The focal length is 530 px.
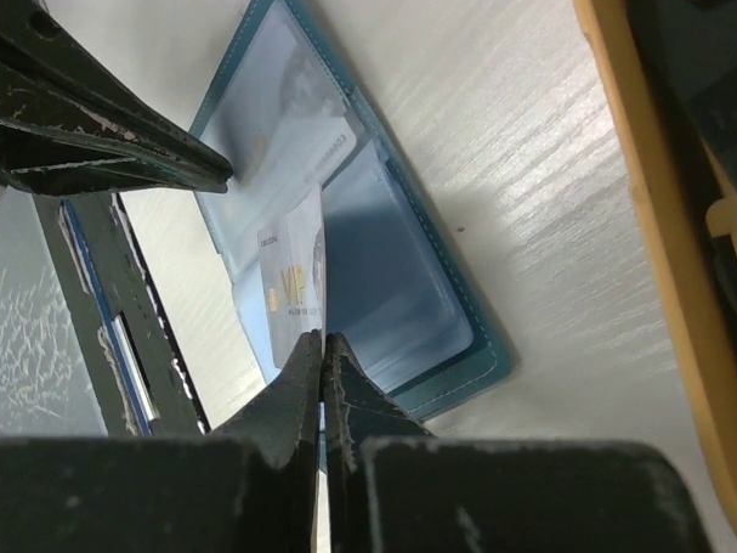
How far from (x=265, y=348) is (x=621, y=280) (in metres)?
0.129

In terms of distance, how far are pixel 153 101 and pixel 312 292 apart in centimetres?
17.6

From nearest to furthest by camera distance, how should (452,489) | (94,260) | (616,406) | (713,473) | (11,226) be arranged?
(452,489) < (713,473) < (616,406) < (94,260) < (11,226)

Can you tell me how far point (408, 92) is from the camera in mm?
162

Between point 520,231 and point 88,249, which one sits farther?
point 88,249

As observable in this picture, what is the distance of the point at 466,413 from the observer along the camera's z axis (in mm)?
158

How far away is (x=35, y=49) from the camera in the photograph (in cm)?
15.6

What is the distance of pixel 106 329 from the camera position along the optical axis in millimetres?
322

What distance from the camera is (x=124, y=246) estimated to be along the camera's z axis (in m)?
0.302

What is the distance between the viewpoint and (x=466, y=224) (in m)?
0.152

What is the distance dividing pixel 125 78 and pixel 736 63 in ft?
0.932

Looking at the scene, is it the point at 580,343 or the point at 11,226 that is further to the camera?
the point at 11,226

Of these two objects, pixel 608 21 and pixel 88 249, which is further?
pixel 88 249

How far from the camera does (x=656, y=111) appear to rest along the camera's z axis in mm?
98

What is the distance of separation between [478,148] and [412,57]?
37mm

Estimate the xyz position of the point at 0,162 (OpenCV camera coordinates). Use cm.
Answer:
(-13.4, -4.2, 18.1)

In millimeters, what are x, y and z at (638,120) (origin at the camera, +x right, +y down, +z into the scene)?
(43, -25, 87)

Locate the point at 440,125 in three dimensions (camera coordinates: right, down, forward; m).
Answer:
(0.021, -0.044, 0.155)

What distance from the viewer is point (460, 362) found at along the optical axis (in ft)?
0.493

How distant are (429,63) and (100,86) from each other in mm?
110

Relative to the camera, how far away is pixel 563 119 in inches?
5.21

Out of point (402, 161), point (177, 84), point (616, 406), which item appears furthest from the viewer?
point (177, 84)
